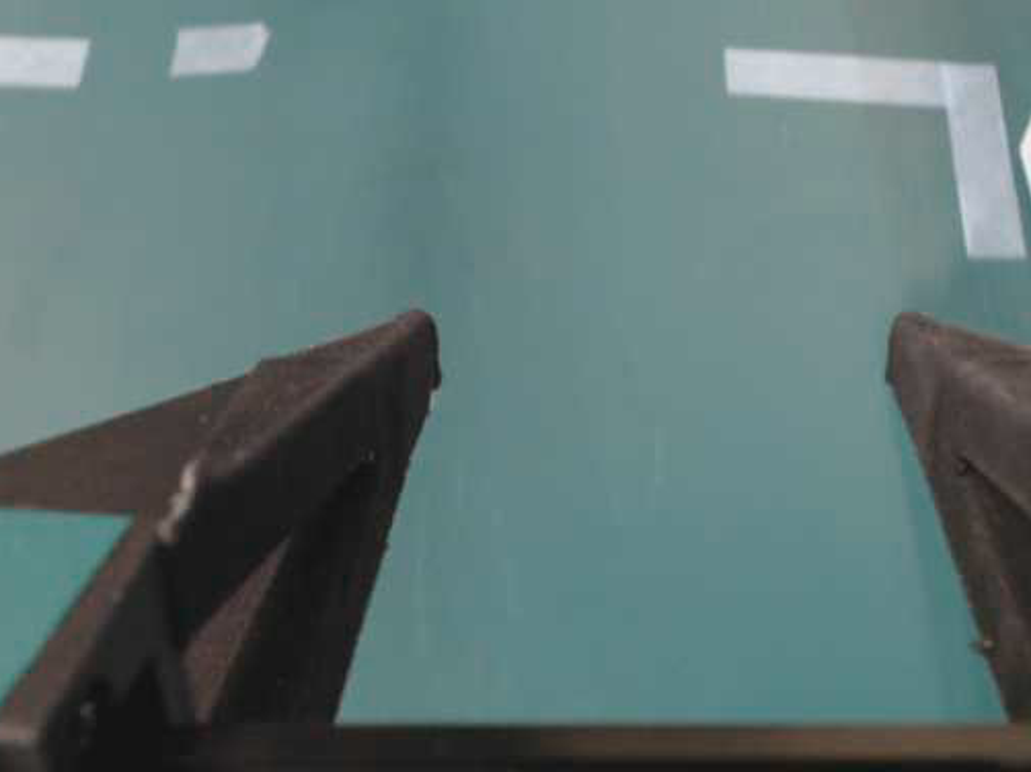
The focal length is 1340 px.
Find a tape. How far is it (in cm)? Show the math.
Position in the image: (208, 48)
Edges: (175, 52), (266, 46)
Apparent size = √((266 − 175)² + (52 − 46)²) = 91 px
Real size ≈ 2.6 cm
Depth = focal length × real size / apparent size = 1340 × 2.6 / 91 = 38.3 cm
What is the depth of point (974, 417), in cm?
12.7
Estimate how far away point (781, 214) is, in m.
0.39
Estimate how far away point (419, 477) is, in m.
0.34
